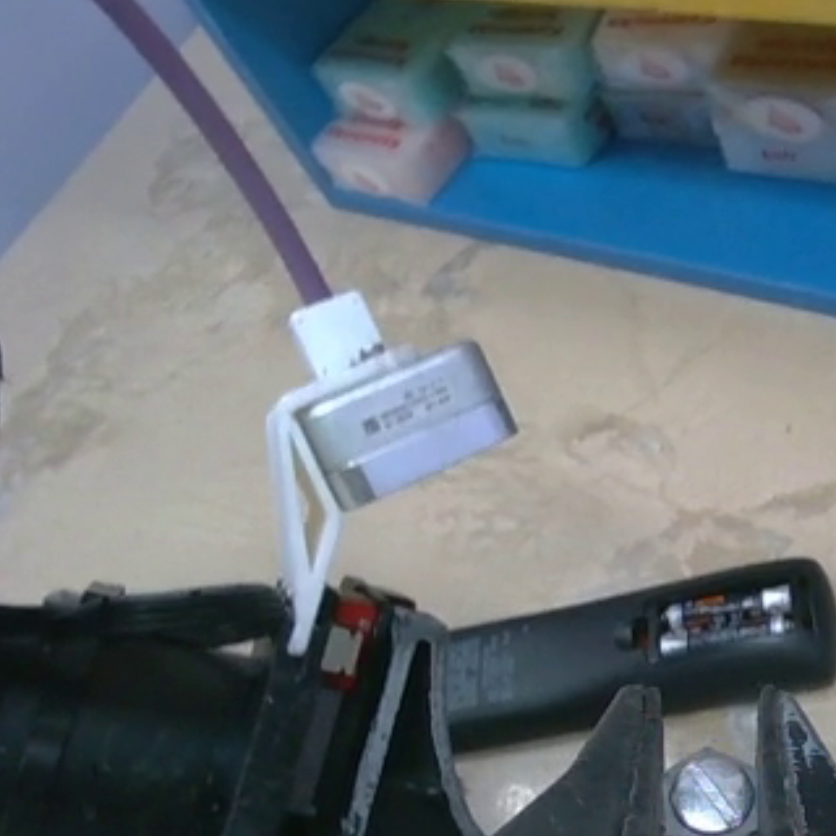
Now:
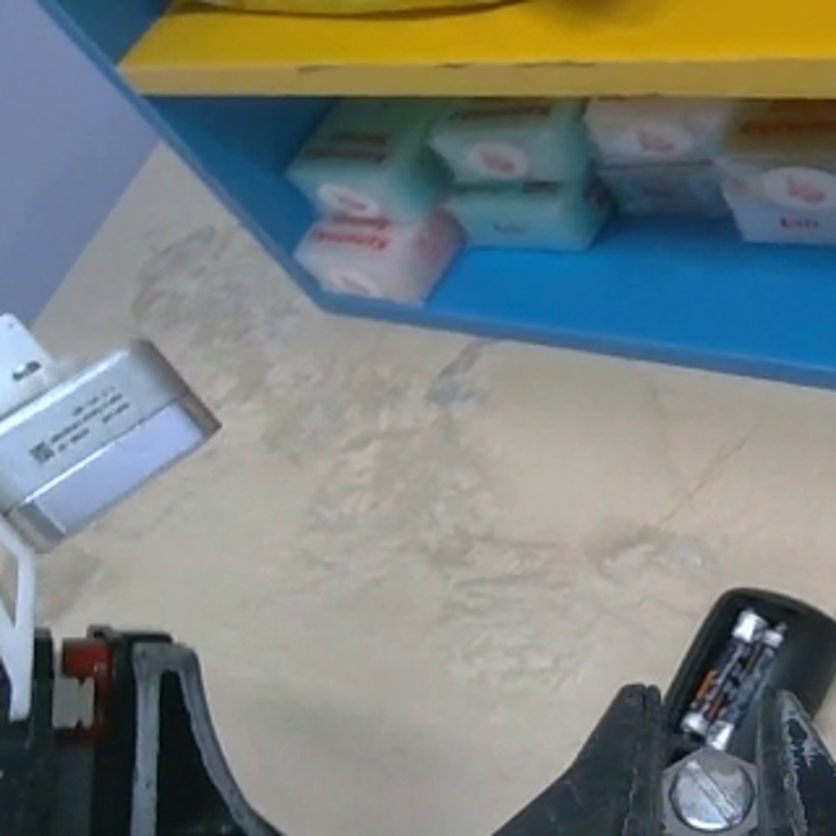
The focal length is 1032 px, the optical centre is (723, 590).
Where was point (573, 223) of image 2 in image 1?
[573, 141]
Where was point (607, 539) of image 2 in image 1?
[577, 423]
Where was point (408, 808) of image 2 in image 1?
hidden
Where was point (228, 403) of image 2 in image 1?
[237, 283]
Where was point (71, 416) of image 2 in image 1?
moved
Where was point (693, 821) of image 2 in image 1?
moved
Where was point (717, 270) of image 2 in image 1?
[701, 194]
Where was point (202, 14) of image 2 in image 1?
out of view
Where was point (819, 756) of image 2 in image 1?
on the gripper
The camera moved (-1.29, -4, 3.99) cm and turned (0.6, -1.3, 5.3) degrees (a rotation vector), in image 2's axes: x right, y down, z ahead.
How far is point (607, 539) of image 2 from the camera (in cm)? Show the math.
Same point in image 1: (577, 423)
Lens distortion: small
Corrected for the turn = (577, 423) rotated by (-0.6, 1.3, -5.3) degrees = (587, 448)
Shift in y = 448 - 539 = -91 px
Pixels from centre = 448 - 590 = -142 px
Depth = (focal length * move down - pixels from centre * move ahead) / shift = (1032 * (-4) - (-142) * 3.99) / (-91) = (-4128 - (-566.58)) / (-91) = -3561.42 / (-91) = 39.1 cm
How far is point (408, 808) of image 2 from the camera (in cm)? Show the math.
Same point in image 1: hidden, so can't triangulate
Estimated depth: about 36.3 cm
